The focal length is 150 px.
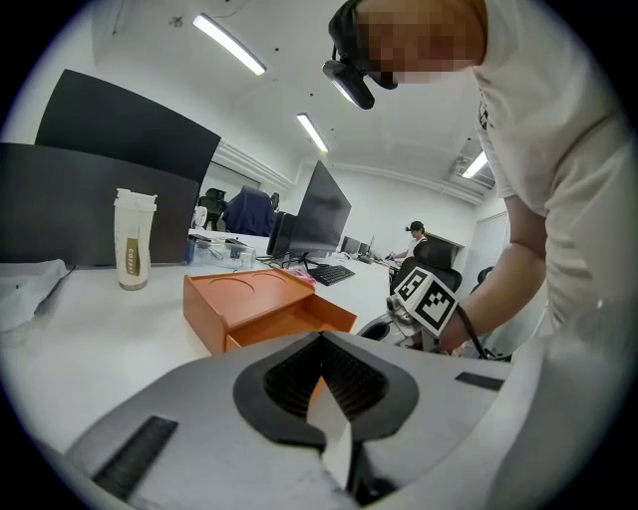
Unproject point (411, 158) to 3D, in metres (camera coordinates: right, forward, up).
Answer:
(2.292, 3.029, 2.404)

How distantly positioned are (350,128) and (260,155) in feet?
7.291

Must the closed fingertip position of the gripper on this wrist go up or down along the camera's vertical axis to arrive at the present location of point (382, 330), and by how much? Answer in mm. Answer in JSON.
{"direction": "down", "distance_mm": 77}

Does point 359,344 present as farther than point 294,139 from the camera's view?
No

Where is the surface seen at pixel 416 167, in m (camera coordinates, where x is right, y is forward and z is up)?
(2.408, 3.048, 2.172)

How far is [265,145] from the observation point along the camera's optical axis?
3.139 meters

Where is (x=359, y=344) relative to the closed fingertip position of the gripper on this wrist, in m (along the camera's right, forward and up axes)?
(0.017, -0.026, -0.002)

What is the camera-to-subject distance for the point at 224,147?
228.8cm

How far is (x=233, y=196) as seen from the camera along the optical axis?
352.6 centimetres

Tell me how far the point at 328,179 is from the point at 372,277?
2.689 ft

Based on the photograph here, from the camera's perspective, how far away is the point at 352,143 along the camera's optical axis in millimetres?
3317

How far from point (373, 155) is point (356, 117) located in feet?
4.271

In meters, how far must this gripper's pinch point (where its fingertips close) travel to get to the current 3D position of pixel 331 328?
0.264

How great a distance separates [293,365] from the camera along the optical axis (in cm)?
7.0

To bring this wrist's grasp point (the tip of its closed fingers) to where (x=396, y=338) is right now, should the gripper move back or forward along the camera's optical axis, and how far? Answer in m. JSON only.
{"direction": "forward", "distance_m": 0.076}

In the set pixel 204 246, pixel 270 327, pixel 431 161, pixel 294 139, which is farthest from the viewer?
pixel 294 139

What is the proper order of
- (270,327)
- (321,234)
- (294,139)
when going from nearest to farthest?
(270,327)
(321,234)
(294,139)

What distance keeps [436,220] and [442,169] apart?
137.0 cm

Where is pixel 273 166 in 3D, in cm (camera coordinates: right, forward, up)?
(-122.1, 359.1, 236.3)

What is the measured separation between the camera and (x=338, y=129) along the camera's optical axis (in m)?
2.936

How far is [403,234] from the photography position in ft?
10.860

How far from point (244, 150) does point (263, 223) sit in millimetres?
2360

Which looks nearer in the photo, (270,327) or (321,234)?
(270,327)

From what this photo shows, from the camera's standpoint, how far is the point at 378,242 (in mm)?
3524

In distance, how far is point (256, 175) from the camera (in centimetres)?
358.3

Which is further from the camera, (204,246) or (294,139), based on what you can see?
(294,139)

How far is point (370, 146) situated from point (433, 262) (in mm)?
3734
